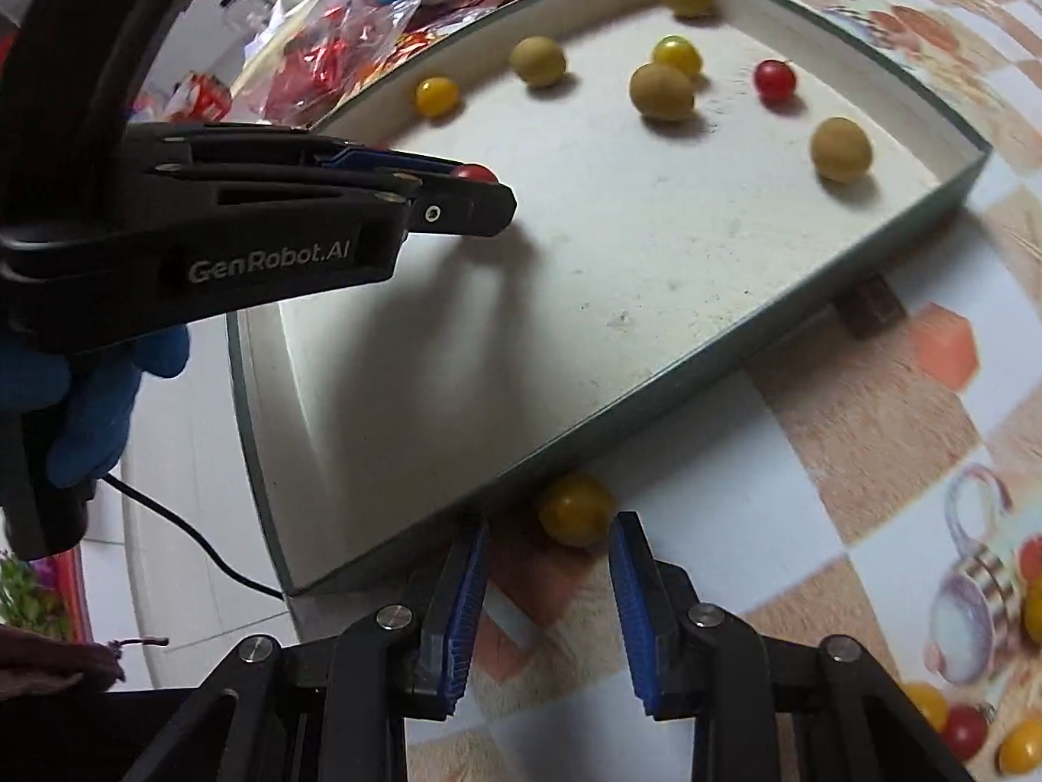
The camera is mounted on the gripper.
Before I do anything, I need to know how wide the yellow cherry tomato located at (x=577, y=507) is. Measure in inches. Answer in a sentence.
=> For the yellow cherry tomato located at (x=577, y=507), the width is 0.8 in.
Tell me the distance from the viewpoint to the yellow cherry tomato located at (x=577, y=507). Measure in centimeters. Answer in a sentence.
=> The yellow cherry tomato located at (x=577, y=507) appears at a camera distance of 12.9 cm.
